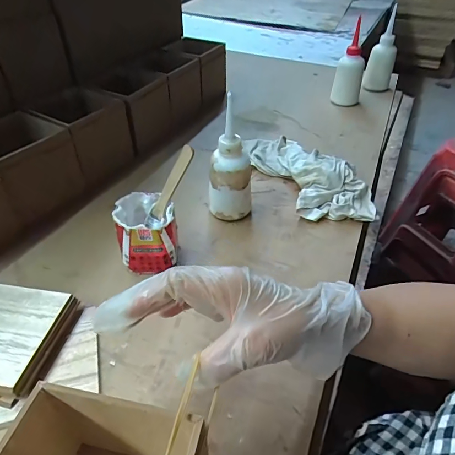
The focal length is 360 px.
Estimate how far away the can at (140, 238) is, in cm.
43.5
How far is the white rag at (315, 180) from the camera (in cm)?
56.3
